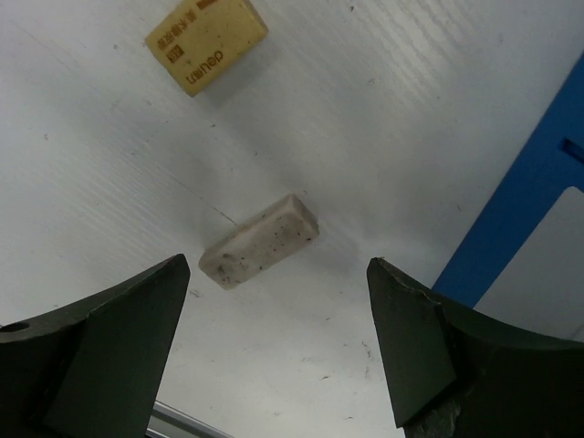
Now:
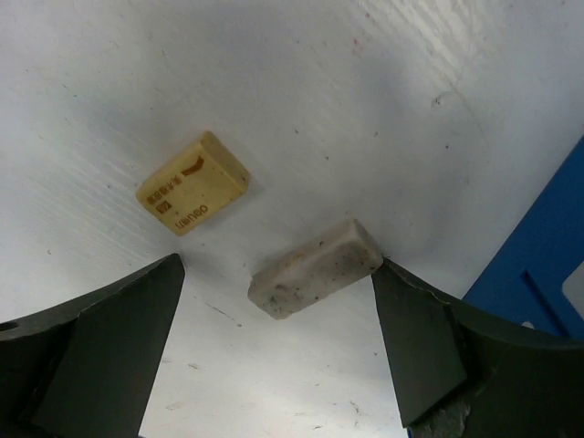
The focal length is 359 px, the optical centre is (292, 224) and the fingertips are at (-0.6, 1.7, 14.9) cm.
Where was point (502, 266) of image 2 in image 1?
[534, 148]
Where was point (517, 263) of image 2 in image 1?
[552, 136]
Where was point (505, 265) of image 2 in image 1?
[538, 146]
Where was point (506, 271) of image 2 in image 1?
[540, 150]
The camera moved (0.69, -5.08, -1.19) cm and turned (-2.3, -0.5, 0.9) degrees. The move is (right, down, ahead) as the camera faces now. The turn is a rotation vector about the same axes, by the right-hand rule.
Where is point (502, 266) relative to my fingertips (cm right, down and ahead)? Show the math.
In image 1: (534, 148)
Lens distortion: small
Corrected for the turn = (534, 148) rotated by (2.3, 0.5, -0.9) degrees = (540, 128)
Parallax in y = 128 - 266 = -138 px
Pixels from centre = 128 - 224 = -96 px
Depth = (focal length * move down - pixels from centre * move ahead) / parallax = (359 * (-5.08) - (-96) * (-1.19)) / (-138) = (-1823.72 - 114.24) / (-138) = -1937.96 / (-138) = 14.0 cm
Right of the camera = (x - centre x) * depth / focal length = (502 - 292) * 14.0 / 359 = 8.2 cm
Down from the camera = (y - centre y) * depth / focal length = (266 - 224) * 14.0 / 359 = 1.6 cm
Offset = (right, down, depth) - fingertips = (8.2, 1.6, 14.0) - (-0.6, 1.7, 14.9) = (8.8, -0.1, -0.9) cm
Would closing now pinch that exact spot? no
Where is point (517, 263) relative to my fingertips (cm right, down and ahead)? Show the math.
In image 1: (552, 136)
Lens distortion: small
Corrected for the turn = (552, 136) rotated by (2.3, 0.5, -0.9) degrees = (558, 116)
Parallax in y = 116 - 263 = -147 px
Pixels from centre = 116 - 224 = -108 px
Depth = (focal length * move down - pixels from centre * move ahead) / parallax = (359 * (-5.08) - (-108) * (-1.19)) / (-147) = (-1823.72 - 128.52) / (-147) = -1952.24 / (-147) = 13.3 cm
Right of the camera ≈ 8.5 cm
Down from the camera ≈ 1.5 cm
Offset = (right, down, depth) - fingertips = (8.5, 1.5, 13.3) - (-0.6, 1.7, 14.9) = (9.1, -0.2, -1.6) cm
Would closing now pinch that exact spot? no
